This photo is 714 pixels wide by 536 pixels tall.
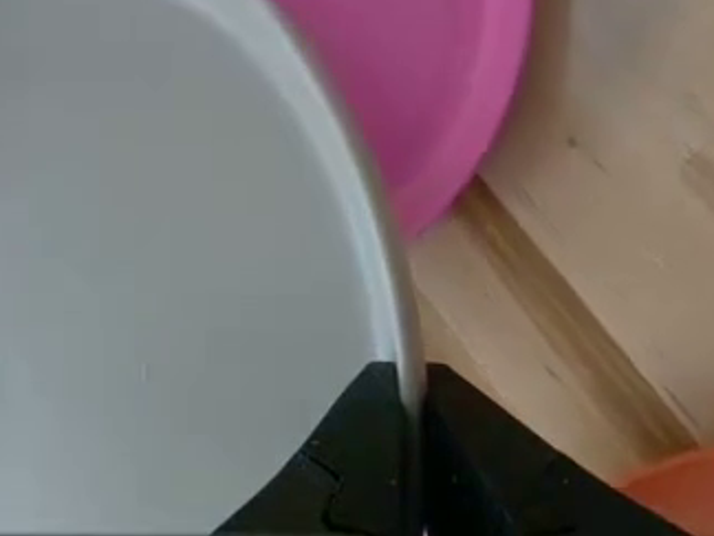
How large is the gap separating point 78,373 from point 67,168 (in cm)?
4.1

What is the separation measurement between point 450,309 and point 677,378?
7.9 cm

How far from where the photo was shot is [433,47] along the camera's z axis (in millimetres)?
250

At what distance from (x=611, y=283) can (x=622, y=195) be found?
0.029 metres

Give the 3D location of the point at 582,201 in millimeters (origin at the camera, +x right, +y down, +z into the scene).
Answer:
(74, -22, 236)

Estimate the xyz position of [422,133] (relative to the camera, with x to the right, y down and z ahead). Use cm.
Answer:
(2.3, -4.8, 25.6)

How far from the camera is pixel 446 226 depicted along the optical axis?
0.259m

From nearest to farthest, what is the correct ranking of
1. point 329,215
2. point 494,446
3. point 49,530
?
point 494,446, point 329,215, point 49,530

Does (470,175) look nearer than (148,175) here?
No

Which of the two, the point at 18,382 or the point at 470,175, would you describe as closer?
the point at 18,382

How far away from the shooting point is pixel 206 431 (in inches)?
5.08

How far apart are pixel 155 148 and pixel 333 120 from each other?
46 mm

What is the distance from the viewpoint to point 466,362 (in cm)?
26.1

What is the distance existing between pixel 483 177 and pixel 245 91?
0.478 feet

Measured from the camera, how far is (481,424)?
0.273 feet

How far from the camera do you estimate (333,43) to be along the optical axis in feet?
0.880

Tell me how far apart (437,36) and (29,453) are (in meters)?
0.184

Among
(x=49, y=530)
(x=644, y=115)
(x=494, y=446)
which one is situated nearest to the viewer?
(x=494, y=446)

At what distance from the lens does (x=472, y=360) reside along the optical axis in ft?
0.852

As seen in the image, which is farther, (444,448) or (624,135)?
(624,135)

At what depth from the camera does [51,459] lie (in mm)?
145

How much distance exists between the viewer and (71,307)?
0.141 m

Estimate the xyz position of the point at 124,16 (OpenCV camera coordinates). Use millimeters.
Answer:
(-42, -45, 128)
